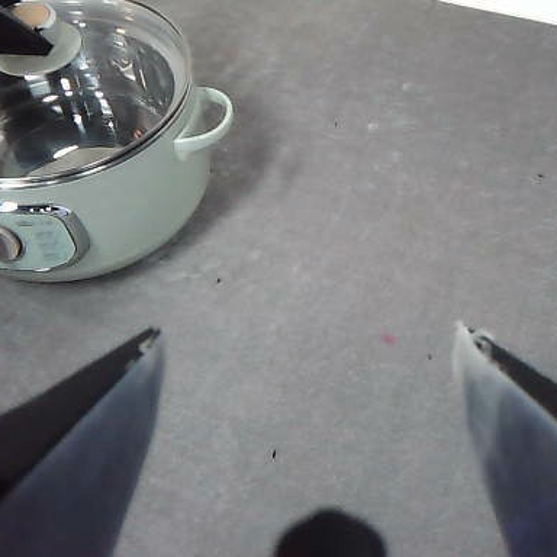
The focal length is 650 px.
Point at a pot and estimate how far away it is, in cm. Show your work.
Position in the image: (105, 187)
Edges: (33, 57), (127, 264)
Span in the image = √((127 - 33)² + (264 - 57)²) = 227 px
True span ≈ 17.7 cm
Depth = focal length × true span / span in the image = 650 × 17.7 / 227 = 50.7 cm
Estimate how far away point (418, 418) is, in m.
0.497
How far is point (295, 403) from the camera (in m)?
0.502
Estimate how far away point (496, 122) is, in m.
0.714
